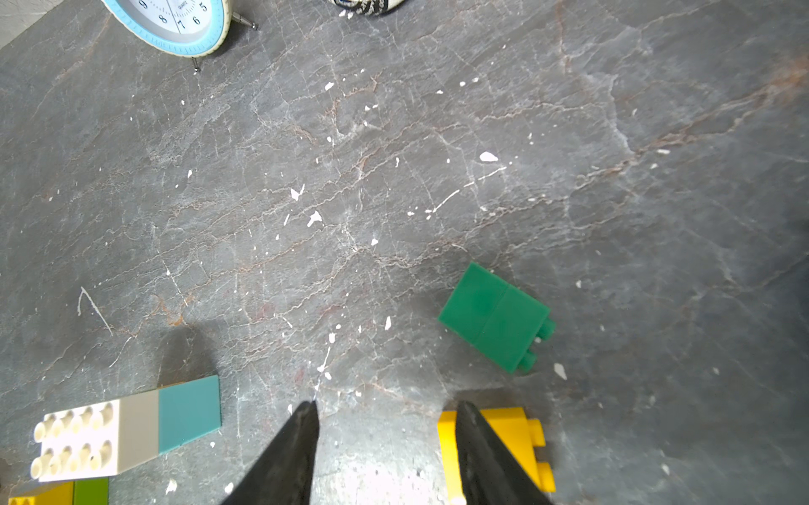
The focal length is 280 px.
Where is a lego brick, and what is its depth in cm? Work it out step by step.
Location: (189, 400)
Endpoints: (159, 416), (219, 413)
Size in the image = sqrt((219 - 159)^2 + (416 - 413)^2) = 60 px
Actual size ≈ 3.5 cm
Depth = focal length * actual size / size in the image = 280 * 3.5 / 60 = 16.3 cm
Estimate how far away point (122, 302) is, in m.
0.240
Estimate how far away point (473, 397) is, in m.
0.139
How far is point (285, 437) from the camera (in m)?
0.076
